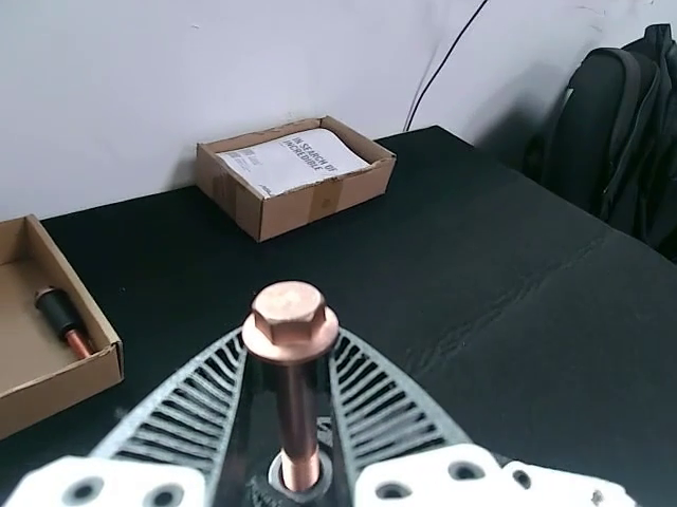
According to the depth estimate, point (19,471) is 26.6cm from the camera.
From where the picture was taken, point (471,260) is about 51.0cm away.
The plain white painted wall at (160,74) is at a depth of 41.2cm.
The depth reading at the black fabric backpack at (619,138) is 84.7cm.
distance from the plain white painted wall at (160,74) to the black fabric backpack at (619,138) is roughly 78.6cm
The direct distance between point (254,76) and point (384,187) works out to 18.5cm.
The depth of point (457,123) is 80.1cm.
